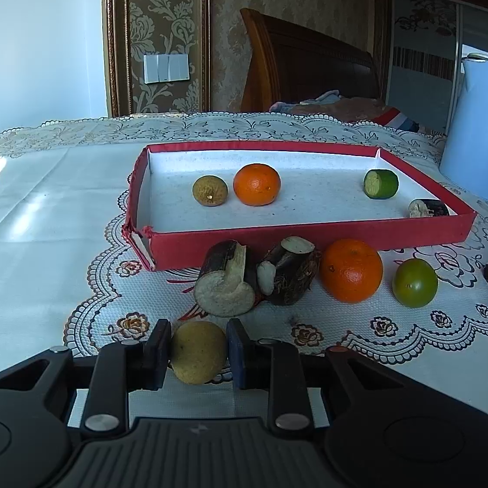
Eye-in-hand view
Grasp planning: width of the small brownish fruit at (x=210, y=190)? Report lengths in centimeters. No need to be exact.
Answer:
3 cm
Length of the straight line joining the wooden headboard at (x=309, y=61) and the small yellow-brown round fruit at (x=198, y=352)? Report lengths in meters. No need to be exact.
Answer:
1.65 m
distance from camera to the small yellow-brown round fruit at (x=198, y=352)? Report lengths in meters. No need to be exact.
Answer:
0.13 m
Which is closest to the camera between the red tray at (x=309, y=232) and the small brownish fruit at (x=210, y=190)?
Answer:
the red tray
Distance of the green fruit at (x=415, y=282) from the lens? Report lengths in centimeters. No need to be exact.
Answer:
17 cm
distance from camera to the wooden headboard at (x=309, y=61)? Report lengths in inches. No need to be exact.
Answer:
53 in
